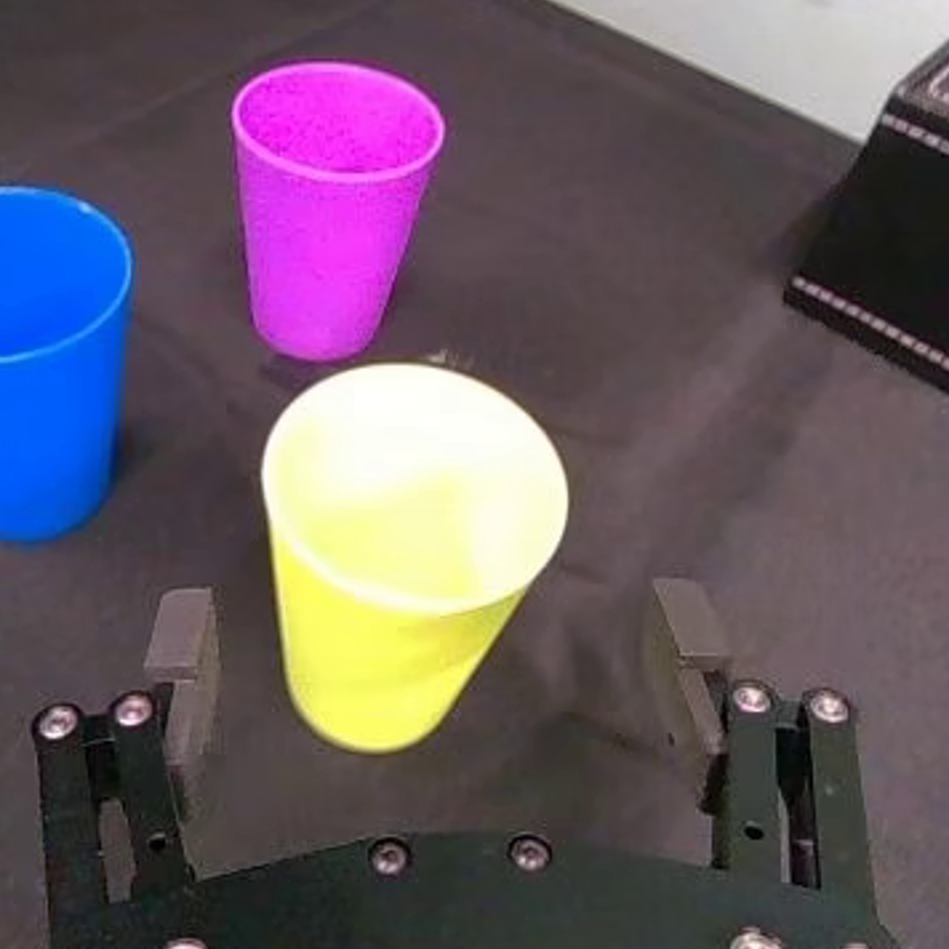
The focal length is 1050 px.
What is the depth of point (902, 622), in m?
0.306
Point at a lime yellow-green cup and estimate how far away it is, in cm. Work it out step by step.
Pixel: (417, 489)
Endpoints: (399, 365), (444, 717)
Apparent size = sqrt((444 - 399)^2 + (717 - 365)^2) = 355 px
Real size: about 8.5 cm
Distance from the camera = focal length * real size / apparent size = 1050 * 8.5 / 355 = 25.1 cm
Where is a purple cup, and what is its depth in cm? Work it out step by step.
Pixel: (339, 139)
Endpoints: (264, 338), (357, 68)
Apparent size = sqrt((357 - 264)^2 + (338 - 68)^2) = 286 px
Real size: about 9.3 cm
Distance from the camera = focal length * real size / apparent size = 1050 * 9.3 / 286 = 34.1 cm
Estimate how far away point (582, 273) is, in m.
0.408
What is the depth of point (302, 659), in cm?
24.0
